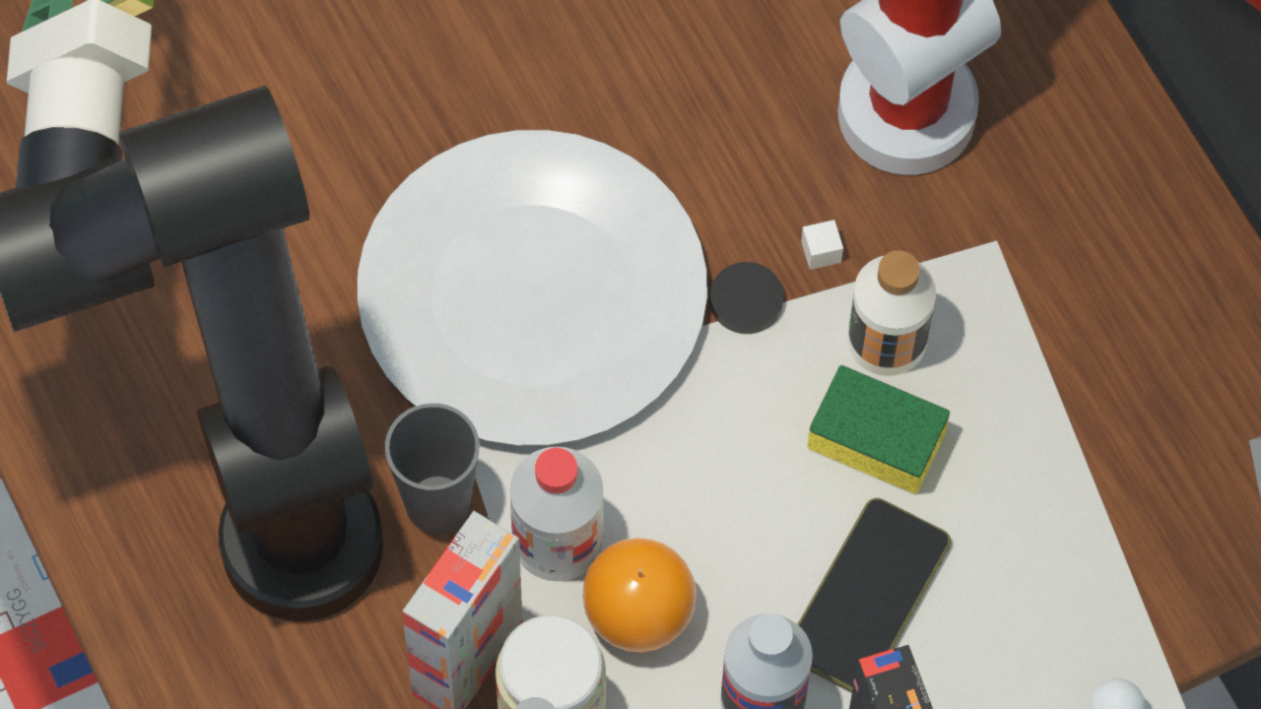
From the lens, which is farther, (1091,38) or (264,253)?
(1091,38)

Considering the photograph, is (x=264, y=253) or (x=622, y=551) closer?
(x=264, y=253)

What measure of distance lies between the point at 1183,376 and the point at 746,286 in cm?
33.6

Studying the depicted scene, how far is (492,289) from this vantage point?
2.923m

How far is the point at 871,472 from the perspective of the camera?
285.9 cm

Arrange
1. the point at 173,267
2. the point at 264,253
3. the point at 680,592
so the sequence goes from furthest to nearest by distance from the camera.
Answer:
the point at 173,267, the point at 680,592, the point at 264,253

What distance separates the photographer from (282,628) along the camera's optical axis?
2812 mm

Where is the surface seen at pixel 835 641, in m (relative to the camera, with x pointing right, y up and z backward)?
(0.149, -0.209, -2.803)

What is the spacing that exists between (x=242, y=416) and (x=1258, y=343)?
0.803 m

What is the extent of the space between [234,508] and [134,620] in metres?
0.224

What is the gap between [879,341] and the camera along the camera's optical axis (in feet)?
9.344

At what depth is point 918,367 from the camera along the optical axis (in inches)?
114.32

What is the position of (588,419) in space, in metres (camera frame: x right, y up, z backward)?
(-0.031, -0.049, -2.864)

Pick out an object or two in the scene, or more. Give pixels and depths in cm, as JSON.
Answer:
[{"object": "sponge", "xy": [878, 428], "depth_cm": 284.1}, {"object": "jar", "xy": [552, 665], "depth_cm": 269.0}]

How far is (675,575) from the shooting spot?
9.048 feet

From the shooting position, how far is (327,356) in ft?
9.525

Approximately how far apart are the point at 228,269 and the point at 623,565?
42.4 cm

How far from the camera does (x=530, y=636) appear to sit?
269.9cm
